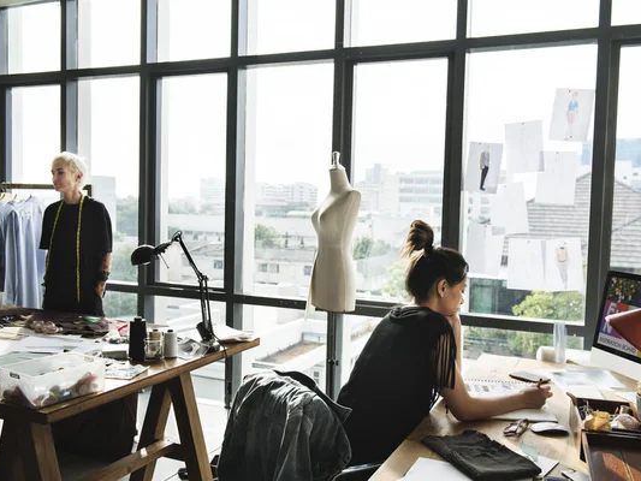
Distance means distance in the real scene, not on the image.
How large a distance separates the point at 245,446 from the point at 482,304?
6.97 ft

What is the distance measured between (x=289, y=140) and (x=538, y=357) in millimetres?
2053

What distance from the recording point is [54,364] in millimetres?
2072

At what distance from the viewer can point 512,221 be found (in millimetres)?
3291

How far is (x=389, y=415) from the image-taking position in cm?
191

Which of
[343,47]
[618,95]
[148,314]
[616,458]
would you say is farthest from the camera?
[148,314]

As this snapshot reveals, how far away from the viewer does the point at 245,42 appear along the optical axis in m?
3.98

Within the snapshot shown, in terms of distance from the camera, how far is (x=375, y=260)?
3.68 meters

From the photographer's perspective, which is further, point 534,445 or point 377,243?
point 377,243

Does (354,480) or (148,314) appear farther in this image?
(148,314)

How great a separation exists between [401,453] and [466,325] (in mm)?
1901

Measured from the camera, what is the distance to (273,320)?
399 cm

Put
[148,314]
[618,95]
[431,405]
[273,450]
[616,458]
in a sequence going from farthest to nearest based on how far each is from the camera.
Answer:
[148,314] → [618,95] → [431,405] → [273,450] → [616,458]

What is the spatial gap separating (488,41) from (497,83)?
231mm

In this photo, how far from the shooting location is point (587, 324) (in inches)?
123

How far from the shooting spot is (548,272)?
3.23 m

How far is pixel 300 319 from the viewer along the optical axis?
12.8ft

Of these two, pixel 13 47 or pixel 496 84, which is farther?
pixel 13 47

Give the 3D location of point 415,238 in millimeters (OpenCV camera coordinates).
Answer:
(354, -7, 2253)

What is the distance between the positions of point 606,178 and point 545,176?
30cm

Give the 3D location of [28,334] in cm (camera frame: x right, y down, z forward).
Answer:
(-132, 43, 275)

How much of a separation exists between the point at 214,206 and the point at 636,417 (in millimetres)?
3141

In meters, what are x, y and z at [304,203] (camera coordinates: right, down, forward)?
(-0.10, -0.24, 3.92)
